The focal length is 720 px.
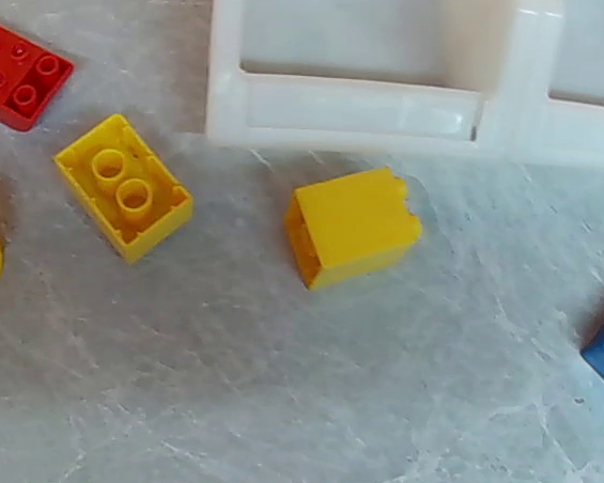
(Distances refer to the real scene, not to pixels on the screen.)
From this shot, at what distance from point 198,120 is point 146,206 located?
5.7 cm

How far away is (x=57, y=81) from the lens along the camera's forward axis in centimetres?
27.9

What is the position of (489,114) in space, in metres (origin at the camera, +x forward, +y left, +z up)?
(0.274, -0.073, 0.050)

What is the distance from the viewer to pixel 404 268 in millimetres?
294

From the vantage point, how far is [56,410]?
9.99 inches

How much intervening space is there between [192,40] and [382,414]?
0.595 ft

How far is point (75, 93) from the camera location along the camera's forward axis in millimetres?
297

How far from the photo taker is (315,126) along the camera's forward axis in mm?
270

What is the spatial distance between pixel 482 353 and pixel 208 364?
0.111 m

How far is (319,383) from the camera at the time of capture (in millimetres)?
273

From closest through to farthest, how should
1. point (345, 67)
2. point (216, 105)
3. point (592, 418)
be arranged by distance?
point (216, 105)
point (592, 418)
point (345, 67)

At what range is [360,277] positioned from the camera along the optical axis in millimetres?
289

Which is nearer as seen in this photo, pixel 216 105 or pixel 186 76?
pixel 216 105

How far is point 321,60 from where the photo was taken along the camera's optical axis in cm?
31.7

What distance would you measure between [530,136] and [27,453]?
0.767ft

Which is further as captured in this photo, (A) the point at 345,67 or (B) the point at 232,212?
(A) the point at 345,67

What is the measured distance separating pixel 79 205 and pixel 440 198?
0.499ft

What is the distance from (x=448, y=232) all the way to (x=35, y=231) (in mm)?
171

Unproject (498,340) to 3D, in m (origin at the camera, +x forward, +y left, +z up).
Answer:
(0.290, -0.082, -0.041)

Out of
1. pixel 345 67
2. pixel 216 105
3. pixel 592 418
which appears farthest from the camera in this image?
pixel 345 67

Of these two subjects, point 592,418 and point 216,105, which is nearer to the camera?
point 216,105

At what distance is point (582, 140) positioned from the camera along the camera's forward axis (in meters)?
0.286

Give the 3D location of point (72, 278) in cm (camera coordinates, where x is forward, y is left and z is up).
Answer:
(27.1, 9.0, -1.4)
